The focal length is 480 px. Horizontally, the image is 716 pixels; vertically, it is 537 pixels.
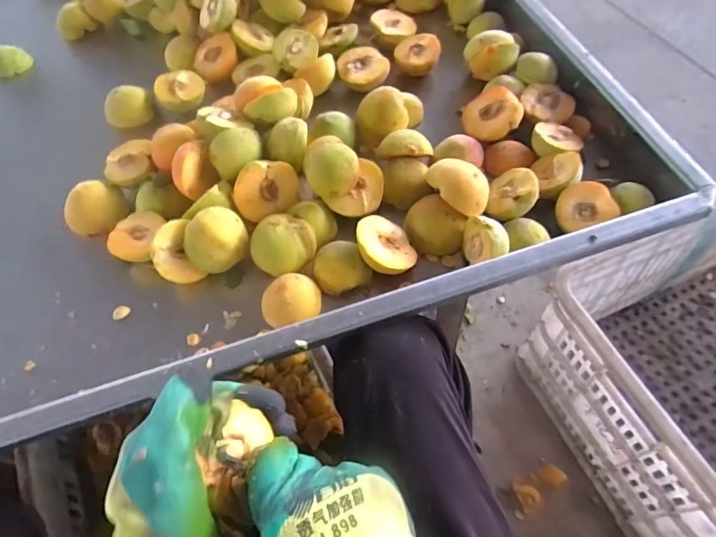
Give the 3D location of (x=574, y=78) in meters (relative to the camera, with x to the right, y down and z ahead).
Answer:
(0.259, -0.227, 0.574)

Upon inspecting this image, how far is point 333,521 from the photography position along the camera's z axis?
0.243 m

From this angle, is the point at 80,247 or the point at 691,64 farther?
the point at 691,64

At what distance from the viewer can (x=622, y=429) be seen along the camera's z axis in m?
0.612

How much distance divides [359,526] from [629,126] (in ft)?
1.604

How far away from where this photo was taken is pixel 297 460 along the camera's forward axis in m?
0.278

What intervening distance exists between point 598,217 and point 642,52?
110.6 centimetres

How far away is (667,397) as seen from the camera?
0.796 meters

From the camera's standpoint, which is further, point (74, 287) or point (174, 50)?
point (174, 50)

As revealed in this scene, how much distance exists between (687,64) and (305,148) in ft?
4.287

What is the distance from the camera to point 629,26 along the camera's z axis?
4.375 feet

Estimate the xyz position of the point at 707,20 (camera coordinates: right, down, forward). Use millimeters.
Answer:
(928, -661, 1279)

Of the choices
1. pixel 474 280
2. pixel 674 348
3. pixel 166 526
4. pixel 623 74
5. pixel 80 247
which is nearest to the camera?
pixel 166 526

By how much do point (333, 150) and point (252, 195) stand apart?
96mm

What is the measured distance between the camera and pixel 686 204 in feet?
1.459

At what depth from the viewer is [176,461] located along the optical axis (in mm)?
250

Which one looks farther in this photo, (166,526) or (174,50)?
(174,50)

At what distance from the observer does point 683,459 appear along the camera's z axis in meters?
0.514

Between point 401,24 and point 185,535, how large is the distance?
2.126 feet

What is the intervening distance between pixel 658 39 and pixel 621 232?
49.06 inches

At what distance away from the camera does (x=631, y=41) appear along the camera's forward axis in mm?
1307

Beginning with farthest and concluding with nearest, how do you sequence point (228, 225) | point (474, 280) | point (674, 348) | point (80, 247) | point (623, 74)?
point (623, 74) > point (674, 348) > point (80, 247) > point (228, 225) > point (474, 280)

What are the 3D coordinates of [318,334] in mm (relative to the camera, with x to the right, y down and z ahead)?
(-33, 55, 401)
